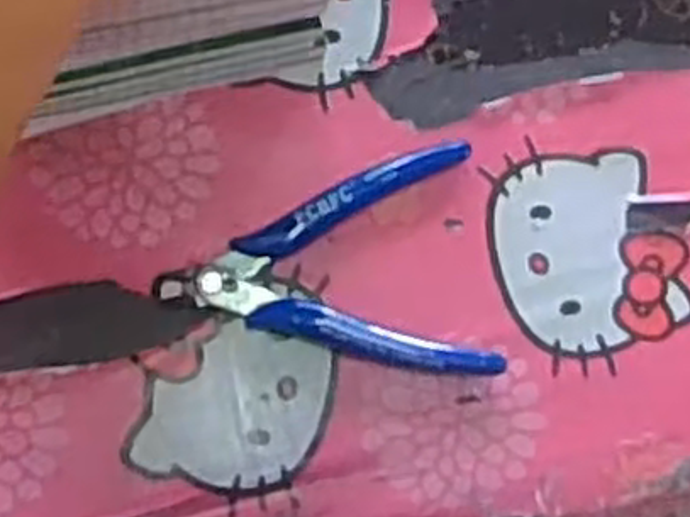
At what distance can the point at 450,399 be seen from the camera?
43.8 centimetres

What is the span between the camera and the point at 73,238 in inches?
17.04

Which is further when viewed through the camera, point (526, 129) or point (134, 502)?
point (526, 129)

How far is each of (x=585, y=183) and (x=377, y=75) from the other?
9.1 centimetres

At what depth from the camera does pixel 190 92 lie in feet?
1.481

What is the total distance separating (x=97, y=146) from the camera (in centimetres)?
44.4

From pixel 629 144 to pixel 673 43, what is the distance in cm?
5.0

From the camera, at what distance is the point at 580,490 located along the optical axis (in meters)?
0.437

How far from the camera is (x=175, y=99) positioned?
17.73 inches

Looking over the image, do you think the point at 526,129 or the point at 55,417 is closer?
the point at 55,417

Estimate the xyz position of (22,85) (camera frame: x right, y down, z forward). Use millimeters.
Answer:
(-61, -33, 225)

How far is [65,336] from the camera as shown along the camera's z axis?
42.7 centimetres

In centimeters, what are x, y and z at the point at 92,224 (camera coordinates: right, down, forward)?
(-9.2, -1.2, 43.5)

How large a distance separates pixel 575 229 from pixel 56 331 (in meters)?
0.198

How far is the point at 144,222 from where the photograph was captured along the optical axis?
438 millimetres

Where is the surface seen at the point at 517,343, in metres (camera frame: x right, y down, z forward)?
(0.064, 0.032, 0.446)

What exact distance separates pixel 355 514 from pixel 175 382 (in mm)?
80

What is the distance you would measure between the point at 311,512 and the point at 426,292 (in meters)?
0.091

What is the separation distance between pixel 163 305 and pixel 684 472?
201 mm

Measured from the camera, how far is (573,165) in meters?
0.466
